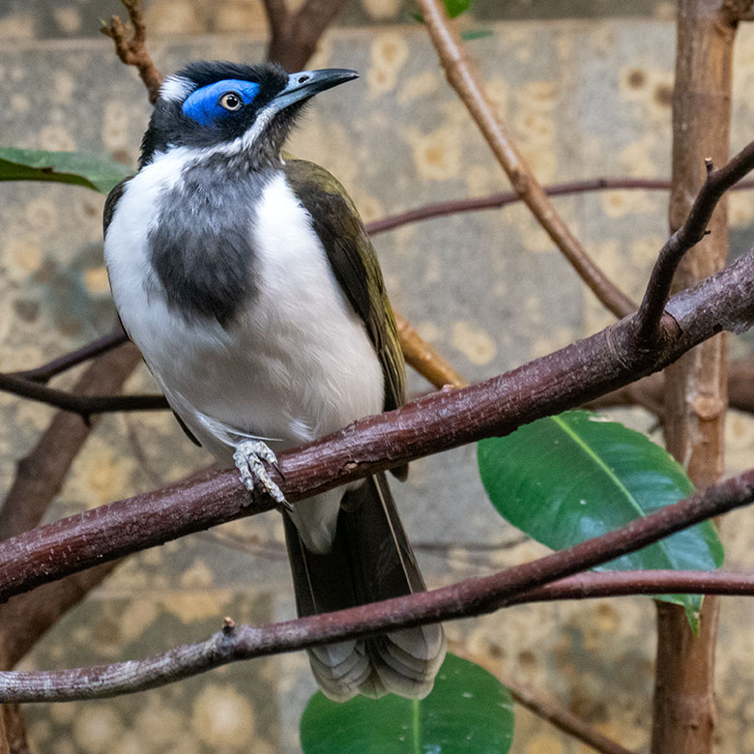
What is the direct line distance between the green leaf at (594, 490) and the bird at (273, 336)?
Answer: Straight-line distance, the green leaf at (594, 490) to the bird at (273, 336): 140 millimetres.
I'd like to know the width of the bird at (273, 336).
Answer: The width across the bird at (273, 336) works out to 99 millimetres.
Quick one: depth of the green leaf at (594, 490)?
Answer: Seen from the camera, the green leaf at (594, 490) lies at a depth of 571 millimetres.
